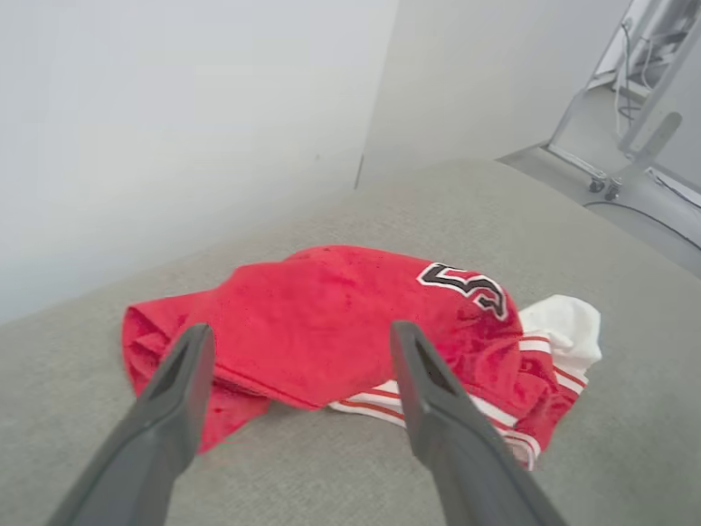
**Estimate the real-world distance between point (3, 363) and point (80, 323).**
5.5 centimetres

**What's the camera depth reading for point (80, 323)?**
31.6 centimetres

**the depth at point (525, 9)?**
76.7 centimetres

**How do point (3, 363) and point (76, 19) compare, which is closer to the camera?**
point (3, 363)

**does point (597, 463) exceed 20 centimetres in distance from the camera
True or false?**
true

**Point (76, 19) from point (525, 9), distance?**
71.2 centimetres

